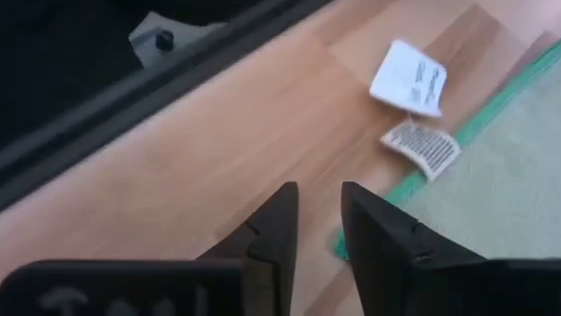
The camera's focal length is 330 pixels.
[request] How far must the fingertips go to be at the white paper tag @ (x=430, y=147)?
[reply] It measures 0.07 meters.
